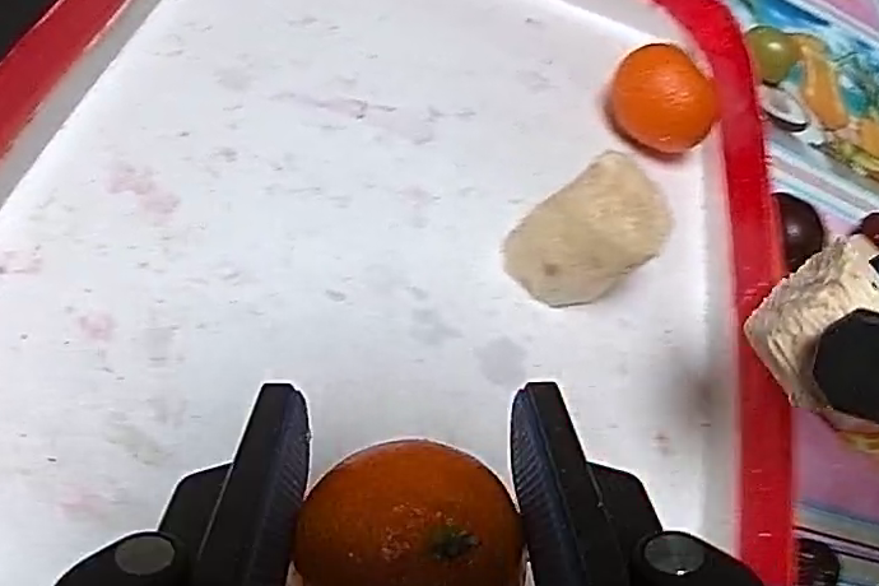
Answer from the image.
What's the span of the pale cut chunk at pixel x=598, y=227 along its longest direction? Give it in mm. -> It's about 43 millimeters long.
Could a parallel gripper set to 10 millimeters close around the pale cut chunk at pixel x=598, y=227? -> no
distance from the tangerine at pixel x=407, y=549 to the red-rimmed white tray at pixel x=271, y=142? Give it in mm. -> roughly 141 millimeters
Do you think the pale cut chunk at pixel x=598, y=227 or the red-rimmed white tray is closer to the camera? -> The pale cut chunk, by the look of it.
